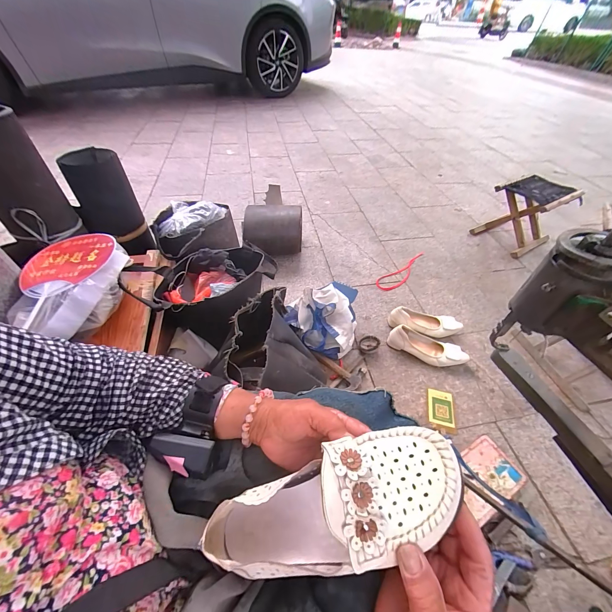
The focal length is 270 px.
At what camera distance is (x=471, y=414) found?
0.752 metres

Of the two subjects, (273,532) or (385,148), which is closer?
(273,532)

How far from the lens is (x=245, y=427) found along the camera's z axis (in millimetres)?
289

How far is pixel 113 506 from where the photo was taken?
23.3cm

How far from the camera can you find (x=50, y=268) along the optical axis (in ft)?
2.054

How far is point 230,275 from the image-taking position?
2.783ft

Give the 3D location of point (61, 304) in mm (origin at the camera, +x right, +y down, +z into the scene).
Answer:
(-504, -3, 563)

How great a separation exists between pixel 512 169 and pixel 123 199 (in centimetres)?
225.3

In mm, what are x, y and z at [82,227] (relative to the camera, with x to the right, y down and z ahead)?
(-654, -230, 800)

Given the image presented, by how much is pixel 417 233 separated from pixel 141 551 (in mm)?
1405

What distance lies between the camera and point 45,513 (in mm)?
181

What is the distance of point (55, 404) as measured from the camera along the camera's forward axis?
0.799ft

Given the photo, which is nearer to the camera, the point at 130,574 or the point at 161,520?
the point at 130,574

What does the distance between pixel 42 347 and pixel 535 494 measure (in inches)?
37.01

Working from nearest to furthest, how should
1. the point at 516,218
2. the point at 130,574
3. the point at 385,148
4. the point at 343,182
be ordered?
the point at 130,574 → the point at 516,218 → the point at 343,182 → the point at 385,148

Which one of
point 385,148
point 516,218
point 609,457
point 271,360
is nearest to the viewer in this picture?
point 609,457

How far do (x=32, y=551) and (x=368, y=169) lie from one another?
2029 mm

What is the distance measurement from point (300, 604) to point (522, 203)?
1.800 metres

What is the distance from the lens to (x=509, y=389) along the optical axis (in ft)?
2.640

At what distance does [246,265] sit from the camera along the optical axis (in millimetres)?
891

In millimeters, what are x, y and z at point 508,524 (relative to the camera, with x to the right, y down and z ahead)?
(433, 467, 584)

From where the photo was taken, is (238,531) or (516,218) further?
(516,218)

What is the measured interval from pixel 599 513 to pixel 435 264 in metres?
0.868
